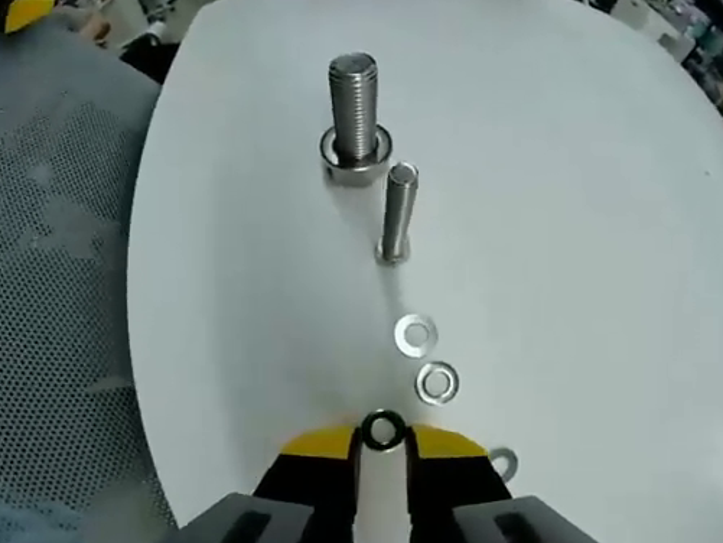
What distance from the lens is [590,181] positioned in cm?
16.5

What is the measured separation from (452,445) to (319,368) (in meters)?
0.07

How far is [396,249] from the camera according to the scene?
0.14 m

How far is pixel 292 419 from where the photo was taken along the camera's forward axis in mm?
123

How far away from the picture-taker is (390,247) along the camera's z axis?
5.35 inches

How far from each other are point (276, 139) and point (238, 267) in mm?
85

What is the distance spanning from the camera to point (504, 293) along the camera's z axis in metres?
0.14

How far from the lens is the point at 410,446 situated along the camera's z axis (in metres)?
0.09

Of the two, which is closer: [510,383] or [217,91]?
[510,383]

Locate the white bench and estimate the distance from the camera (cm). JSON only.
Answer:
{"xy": [580, 236], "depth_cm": 15.1}

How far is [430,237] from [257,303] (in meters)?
0.09

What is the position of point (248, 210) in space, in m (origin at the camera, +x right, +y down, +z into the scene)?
(-0.061, -0.034, 0.157)

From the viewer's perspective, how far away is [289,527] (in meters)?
0.05

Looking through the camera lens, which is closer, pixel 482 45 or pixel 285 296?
pixel 285 296

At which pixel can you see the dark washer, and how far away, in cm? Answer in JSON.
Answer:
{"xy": [383, 431], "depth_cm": 12.1}

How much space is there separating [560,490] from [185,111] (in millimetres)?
359

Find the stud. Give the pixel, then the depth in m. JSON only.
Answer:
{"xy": [354, 104], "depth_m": 0.113}

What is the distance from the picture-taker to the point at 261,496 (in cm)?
6.2

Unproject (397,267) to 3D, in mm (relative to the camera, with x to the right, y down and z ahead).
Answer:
(17, -2, 145)

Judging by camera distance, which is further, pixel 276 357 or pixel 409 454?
pixel 276 357
